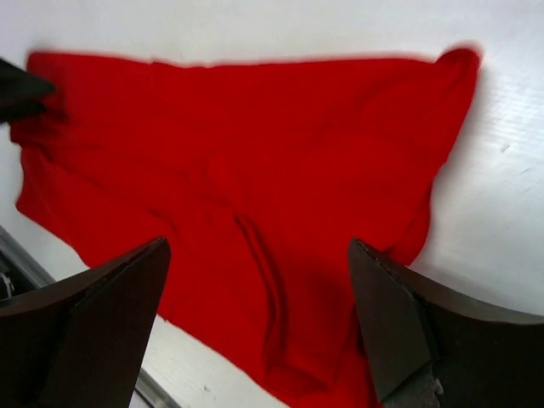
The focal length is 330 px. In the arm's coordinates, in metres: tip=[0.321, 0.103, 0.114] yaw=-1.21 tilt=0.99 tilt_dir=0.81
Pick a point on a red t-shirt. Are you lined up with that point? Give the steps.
Red t-shirt: at (255, 144)
Spot straight below the gripper: (342, 229)
Gap right in the image ≈ -0.074 m
Gap up in the image ≈ 0.064 m
Image right, in the arm's axes = (cos(yaw), sin(yaw)) = (cos(-1.21), sin(-1.21)) = (0.353, -0.936)
Image up, in the arm's axes = (-sin(yaw), cos(yaw)) = (0.936, 0.353)
Move = gap right * image right + gap up * image up = -0.074 * (0.353, -0.936) + 0.064 * (0.936, 0.353) = (0.034, 0.092) m
New position = tip + move = (0.321, 0.103) + (0.034, 0.092) = (0.355, 0.195) m
Distance to move = sqrt(0.034^2 + 0.092^2) = 0.098 m
Lined up (within 0.02 m)? 0.098 >= 0.02, so no
